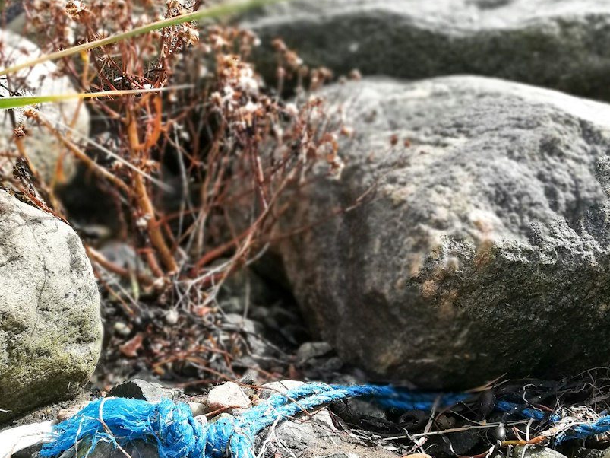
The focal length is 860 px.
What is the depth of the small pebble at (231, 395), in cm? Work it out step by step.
Edge pixels: (206, 403), (250, 400)
Actual size: about 2.4 cm
Size in the image = sqrt((250 - 206)^2 + (403 - 400)^2) = 44 px
Depth = focal length * actual size / size in the image = 860 * 2.4 / 44 = 46.9 cm
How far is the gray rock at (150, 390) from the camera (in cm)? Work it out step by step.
Edge pixels: (112, 387), (181, 396)
Actual size: about 3.7 cm
Size in the image = sqrt((181 - 112)^2 + (396 - 387)^2) = 70 px
Depth = focal length * actual size / size in the image = 860 * 3.7 / 70 = 45.5 cm
